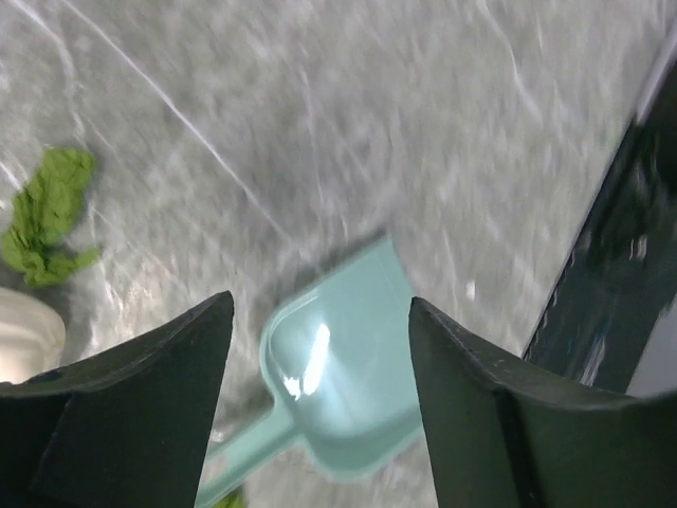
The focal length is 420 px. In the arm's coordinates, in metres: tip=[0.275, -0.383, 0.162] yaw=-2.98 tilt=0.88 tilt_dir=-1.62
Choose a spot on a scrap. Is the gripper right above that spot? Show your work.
Scrap: pixel (48, 212)
Where the gripper would land: (278, 274)
Gap right in the image ~ -0.137 m
Gap up in the image ~ 0.040 m
Image right, in the arm's axes = (cos(yaw), sin(yaw)) = (cos(-2.98), sin(-2.98)) = (-0.987, -0.161)
Image up, in the arm's axes = (-sin(yaw), cos(yaw)) = (0.161, -0.987)
Move = gap right * image right + gap up * image up = -0.137 * (-0.987, -0.161) + 0.040 * (0.161, -0.987) = (0.142, -0.017) m
New position = tip + move = (0.275, -0.383) + (0.142, -0.017) = (0.417, -0.400) m
Distance to move = sqrt(0.142**2 + (-0.017)**2) = 0.143 m
Lined up (within 0.02 m)? 0.143 >= 0.02, so no
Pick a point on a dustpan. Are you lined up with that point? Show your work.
Dustpan: pixel (344, 370)
Where the gripper would land: (278, 274)
Gap right in the image ~ 0.050 m
Gap up in the image ~ -0.072 m
Image right, in the arm's axes = (cos(yaw), sin(yaw)) = (cos(-2.98), sin(-2.98)) = (-0.987, -0.161)
Image up, in the arm's axes = (-sin(yaw), cos(yaw)) = (0.161, -0.987)
Move = gap right * image right + gap up * image up = 0.050 * (-0.987, -0.161) + (-0.072) * (0.161, -0.987) = (-0.061, 0.063) m
New position = tip + move = (0.275, -0.383) + (-0.061, 0.063) = (0.214, -0.320) m
Distance to move = sqrt((-0.061)**2 + 0.063**2) = 0.088 m
Lined up (within 0.02 m)? 0.088 >= 0.02, so no
